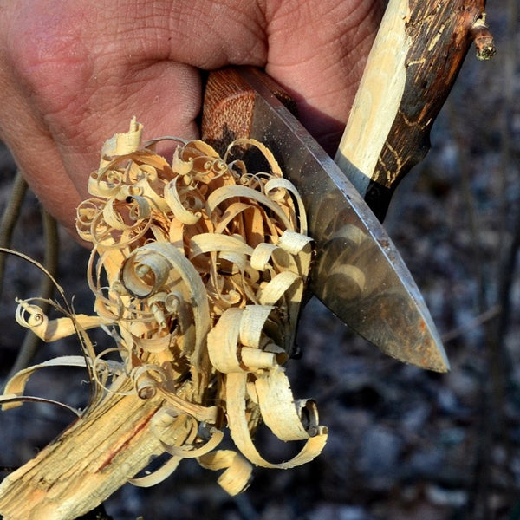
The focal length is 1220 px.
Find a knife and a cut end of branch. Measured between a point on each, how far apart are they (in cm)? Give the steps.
Knife: pixel (332, 221), depth ~ 33.7 cm
Cut end of branch: pixel (483, 39), depth ~ 32.7 cm
Gap in the image plane ~ 6.3 cm
Depth gap = 33.7 - 32.7 = 1.0 cm
Total distance = sqrt(gap in the image plane**2 + depth gap**2) = sqrt(6.3**2 + 1.0**2) = 6.4 cm
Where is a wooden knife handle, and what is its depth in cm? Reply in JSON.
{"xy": [233, 106], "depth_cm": 36.8}
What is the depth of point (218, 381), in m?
0.342
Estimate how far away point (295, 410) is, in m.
0.323
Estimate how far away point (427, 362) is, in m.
0.310
